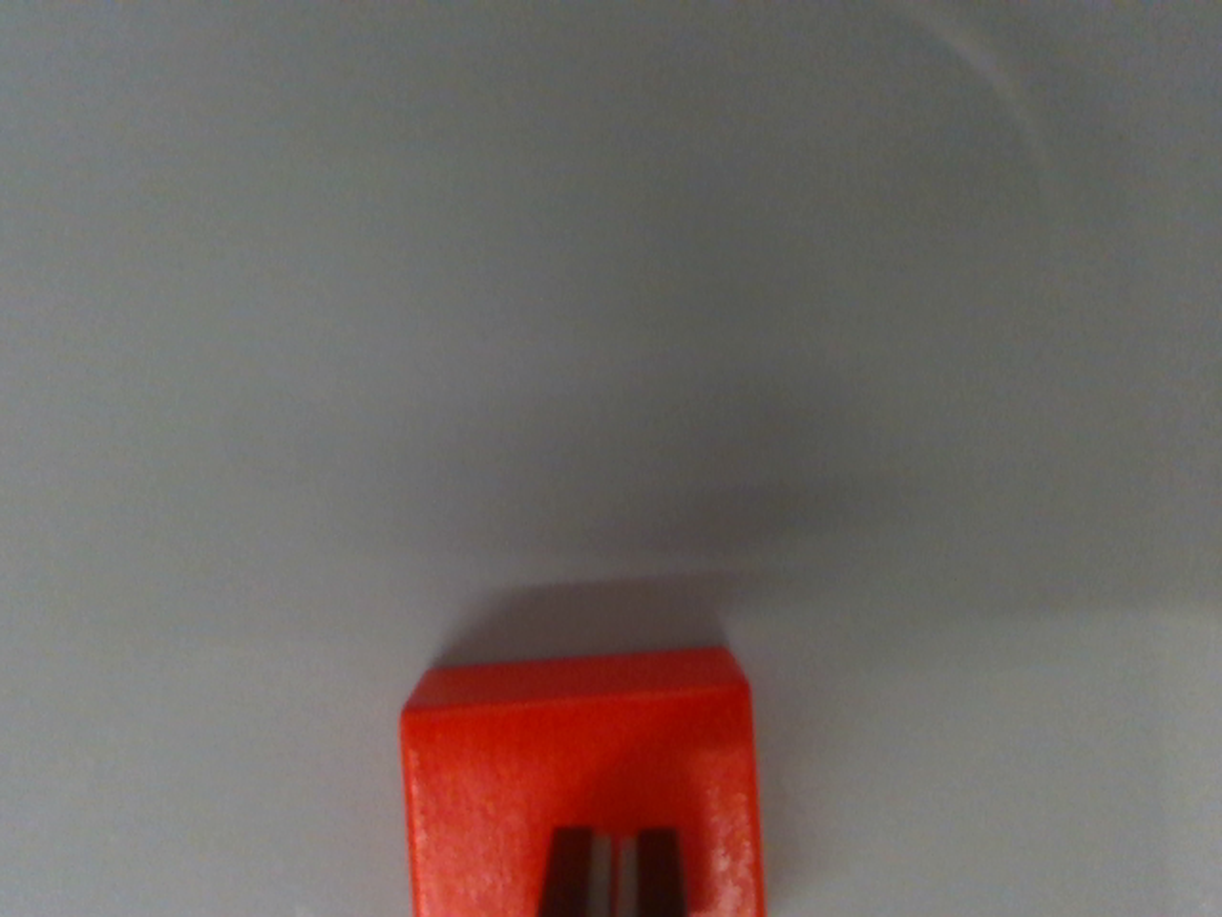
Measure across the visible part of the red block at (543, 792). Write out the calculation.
Physical span ≈ 4.5 cm
Edge pixels: (405, 800), (756, 780)
Apparent span = √((756 - 405)² + (800 - 780)²) = 352 px
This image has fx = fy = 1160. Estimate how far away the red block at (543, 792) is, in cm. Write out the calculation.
Distance from the camera = focal length · physical span / apparent span = 1160 · 4.5 / 352 = 14.8 cm
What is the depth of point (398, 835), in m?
0.17
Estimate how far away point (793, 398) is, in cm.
16.6
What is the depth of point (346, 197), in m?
0.16
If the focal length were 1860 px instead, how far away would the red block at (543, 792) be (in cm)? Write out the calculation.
Distance from the camera = focal length · physical span / apparent span = 1860 · 4.5 / 352 = 23.8 cm
